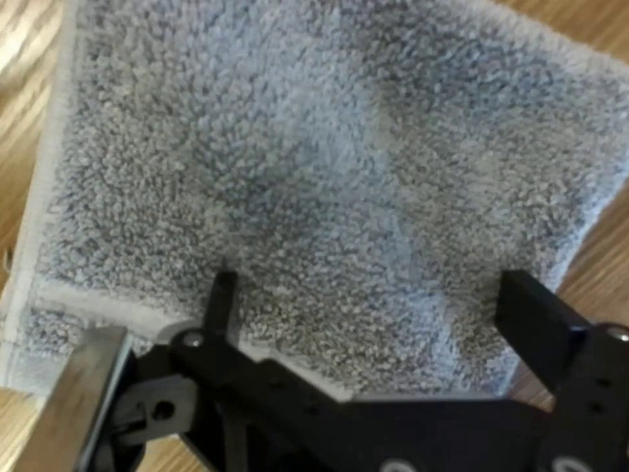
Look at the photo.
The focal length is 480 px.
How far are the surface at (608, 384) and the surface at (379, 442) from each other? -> 4.9 centimetres
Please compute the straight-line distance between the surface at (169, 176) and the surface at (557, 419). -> 11.9 centimetres
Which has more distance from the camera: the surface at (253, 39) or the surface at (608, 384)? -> the surface at (253, 39)
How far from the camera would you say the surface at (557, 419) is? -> 8.2 centimetres
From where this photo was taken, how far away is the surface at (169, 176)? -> 14.8 centimetres
